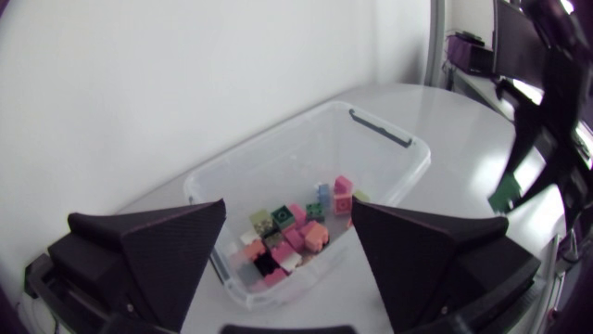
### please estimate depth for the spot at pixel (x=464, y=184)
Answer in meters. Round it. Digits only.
0.36

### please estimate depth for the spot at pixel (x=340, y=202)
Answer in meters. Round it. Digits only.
0.36

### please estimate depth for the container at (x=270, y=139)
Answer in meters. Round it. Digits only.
0.30

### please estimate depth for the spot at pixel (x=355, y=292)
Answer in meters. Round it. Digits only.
0.26

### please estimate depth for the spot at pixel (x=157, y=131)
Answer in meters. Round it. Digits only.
0.44

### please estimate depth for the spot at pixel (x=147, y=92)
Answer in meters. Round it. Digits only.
0.39

